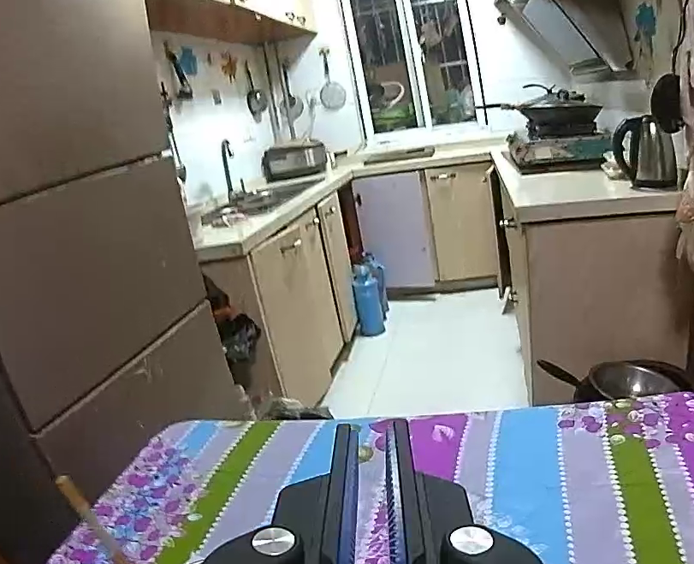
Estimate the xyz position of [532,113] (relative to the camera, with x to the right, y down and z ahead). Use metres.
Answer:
(0.714, -0.660, 1.883)

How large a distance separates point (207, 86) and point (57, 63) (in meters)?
1.881

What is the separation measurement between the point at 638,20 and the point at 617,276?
37.34 inches

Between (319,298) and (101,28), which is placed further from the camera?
(319,298)

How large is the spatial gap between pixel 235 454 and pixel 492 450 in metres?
0.332

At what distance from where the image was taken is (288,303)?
74.16 inches

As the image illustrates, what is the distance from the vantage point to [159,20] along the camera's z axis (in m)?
1.902

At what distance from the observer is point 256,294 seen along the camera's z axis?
165.3 cm

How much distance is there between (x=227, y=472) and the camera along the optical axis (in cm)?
62.4

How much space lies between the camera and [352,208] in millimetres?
2961

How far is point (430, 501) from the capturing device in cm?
9.3

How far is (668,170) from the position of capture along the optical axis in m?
1.317

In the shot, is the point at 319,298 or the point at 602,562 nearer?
the point at 602,562

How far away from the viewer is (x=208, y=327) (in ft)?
3.975

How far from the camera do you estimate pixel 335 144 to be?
331.6cm

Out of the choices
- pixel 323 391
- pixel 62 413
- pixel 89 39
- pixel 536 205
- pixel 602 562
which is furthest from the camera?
pixel 323 391

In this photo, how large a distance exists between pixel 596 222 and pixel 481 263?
5.249 feet

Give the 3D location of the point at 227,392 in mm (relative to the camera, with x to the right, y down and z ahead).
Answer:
(-297, 270, 1258)

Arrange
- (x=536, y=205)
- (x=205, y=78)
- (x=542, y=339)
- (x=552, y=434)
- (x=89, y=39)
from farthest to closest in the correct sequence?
1. (x=205, y=78)
2. (x=542, y=339)
3. (x=536, y=205)
4. (x=89, y=39)
5. (x=552, y=434)

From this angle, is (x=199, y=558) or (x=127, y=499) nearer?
(x=199, y=558)

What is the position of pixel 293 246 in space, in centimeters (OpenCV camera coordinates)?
(-20.2, -13.2, 196.8)

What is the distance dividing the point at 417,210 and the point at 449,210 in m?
0.181

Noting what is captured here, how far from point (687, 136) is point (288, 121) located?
8.620ft
